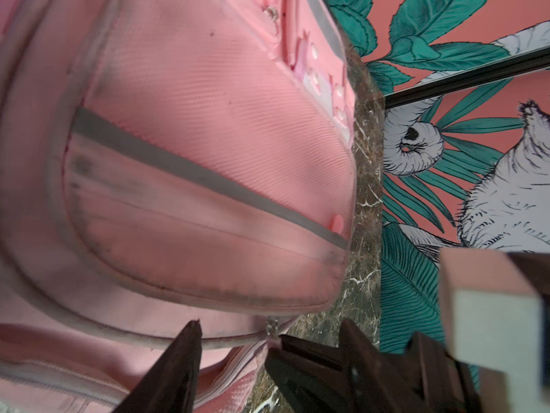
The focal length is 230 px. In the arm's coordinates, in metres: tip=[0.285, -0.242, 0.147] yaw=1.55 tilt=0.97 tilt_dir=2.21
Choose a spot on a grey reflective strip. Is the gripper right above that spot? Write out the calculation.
Grey reflective strip: pixel (92, 126)
Spot straight below the gripper: (214, 310)
Error right in the image ≈ -0.051 m
Error up in the image ≈ 0.077 m
Image right, in the arm's axes = (cos(yaw), sin(yaw)) = (cos(1.55), sin(1.55)) = (0.021, 1.000)
Image up, in the arm's axes = (-sin(yaw), cos(yaw)) = (-1.000, 0.021)
Move = error right · image right + error up · image up = -0.051 · (0.021, 1.000) + 0.077 · (-1.000, 0.021) = (-0.078, -0.049) m
Goal = tip + move = (0.285, -0.242) + (-0.078, -0.049) = (0.207, -0.291) m
Distance to move = √((-0.078)² + (-0.049)²) = 0.092 m
Lined up (within 0.02 m)? 0.092 ≥ 0.02, so no
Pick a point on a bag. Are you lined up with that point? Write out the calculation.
Bag: pixel (161, 194)
Spot straight below the gripper: (214, 310)
Error right in the image ≈ -0.025 m
Error up in the image ≈ 0.053 m
Image right, in the arm's axes = (cos(yaw), sin(yaw)) = (cos(1.55), sin(1.55)) = (0.021, 1.000)
Image up, in the arm's axes = (-sin(yaw), cos(yaw)) = (-1.000, 0.021)
Move = error right · image right + error up · image up = -0.025 · (0.021, 1.000) + 0.053 · (-1.000, 0.021) = (-0.054, -0.024) m
Goal = tip + move = (0.285, -0.242) + (-0.054, -0.024) = (0.231, -0.266) m
Distance to move = √((-0.054)² + (-0.024)²) = 0.059 m
Lined up (within 0.02 m)? 0.059 ≥ 0.02, so no
